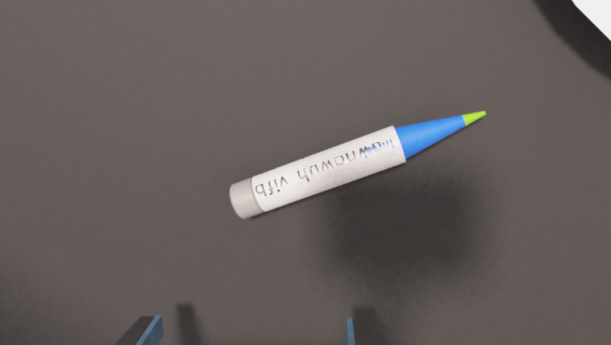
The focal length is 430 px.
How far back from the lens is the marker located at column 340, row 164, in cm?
16.4
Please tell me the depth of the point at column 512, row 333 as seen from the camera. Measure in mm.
194
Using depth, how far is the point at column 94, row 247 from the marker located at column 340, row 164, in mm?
119
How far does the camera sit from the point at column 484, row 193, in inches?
7.0
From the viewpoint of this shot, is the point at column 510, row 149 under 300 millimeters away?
Yes
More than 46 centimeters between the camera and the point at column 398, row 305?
No
